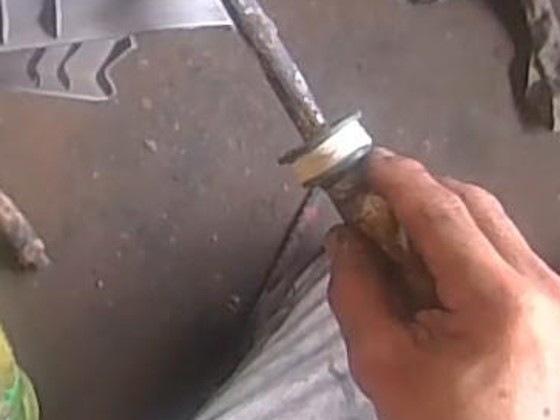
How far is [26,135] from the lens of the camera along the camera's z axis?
0.74 metres

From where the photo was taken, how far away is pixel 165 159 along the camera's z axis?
2.476ft

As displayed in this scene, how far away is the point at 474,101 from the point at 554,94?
7.2cm

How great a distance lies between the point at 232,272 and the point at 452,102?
25.4 centimetres

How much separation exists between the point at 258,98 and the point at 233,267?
5.94 inches

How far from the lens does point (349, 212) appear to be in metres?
0.33

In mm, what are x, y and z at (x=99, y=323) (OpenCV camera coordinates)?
(-155, 97, 749)

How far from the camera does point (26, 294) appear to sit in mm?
741

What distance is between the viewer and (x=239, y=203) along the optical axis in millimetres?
761

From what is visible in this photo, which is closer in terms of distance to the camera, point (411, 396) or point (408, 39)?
point (411, 396)

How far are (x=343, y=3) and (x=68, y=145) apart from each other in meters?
0.28

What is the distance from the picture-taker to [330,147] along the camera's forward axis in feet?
1.05

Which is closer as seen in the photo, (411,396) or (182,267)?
(411,396)

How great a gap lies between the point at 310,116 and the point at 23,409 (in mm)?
476

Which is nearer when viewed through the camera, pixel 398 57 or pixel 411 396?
pixel 411 396

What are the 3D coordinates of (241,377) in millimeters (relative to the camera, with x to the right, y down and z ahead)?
(-26, 112, 590)

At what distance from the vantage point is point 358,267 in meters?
0.31

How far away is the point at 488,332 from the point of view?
0.907ft

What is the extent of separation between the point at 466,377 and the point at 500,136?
1.807 feet

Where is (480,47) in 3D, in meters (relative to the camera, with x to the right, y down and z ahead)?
(0.184, -0.150, 0.795)

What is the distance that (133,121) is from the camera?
2.459ft
